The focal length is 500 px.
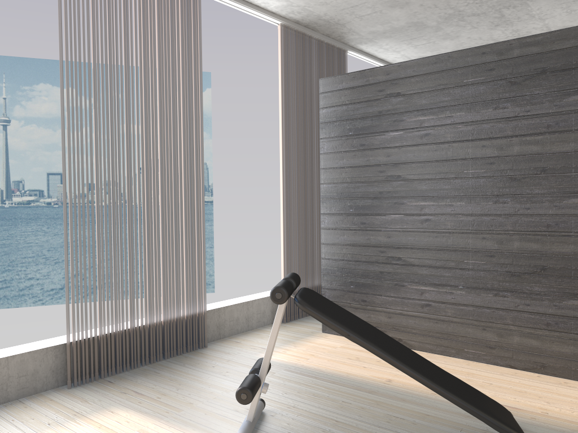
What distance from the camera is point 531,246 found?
3.19 metres

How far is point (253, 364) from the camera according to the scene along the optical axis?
11.3 ft

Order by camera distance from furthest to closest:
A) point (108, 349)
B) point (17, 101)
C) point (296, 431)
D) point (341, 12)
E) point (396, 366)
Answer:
1. point (17, 101)
2. point (341, 12)
3. point (108, 349)
4. point (296, 431)
5. point (396, 366)

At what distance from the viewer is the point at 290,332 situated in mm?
4274

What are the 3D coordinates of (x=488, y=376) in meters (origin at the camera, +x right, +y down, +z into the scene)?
(1.26, 1.01, 3.15)

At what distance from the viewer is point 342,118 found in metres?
4.06

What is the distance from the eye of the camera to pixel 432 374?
7.28ft

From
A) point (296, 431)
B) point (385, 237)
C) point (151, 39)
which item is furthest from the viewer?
point (385, 237)

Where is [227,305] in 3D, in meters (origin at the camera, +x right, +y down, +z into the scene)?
(-0.51, 0.74, 4.16)

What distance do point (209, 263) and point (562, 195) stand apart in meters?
31.3

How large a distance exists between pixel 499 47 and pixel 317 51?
6.78ft

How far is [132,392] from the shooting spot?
2953mm

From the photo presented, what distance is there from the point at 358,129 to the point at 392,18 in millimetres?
1306

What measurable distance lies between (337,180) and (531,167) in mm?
1474

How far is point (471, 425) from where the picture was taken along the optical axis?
2468mm

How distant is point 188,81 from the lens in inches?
147

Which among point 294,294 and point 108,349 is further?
point 294,294

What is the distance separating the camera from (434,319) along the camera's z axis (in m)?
3.62

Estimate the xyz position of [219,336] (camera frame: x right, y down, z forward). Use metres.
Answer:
(-0.56, 0.98, 4.07)

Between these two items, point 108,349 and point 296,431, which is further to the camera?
point 108,349

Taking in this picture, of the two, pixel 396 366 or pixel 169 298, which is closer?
pixel 396 366

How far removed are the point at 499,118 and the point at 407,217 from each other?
3.05 feet

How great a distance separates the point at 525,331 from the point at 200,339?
2285mm
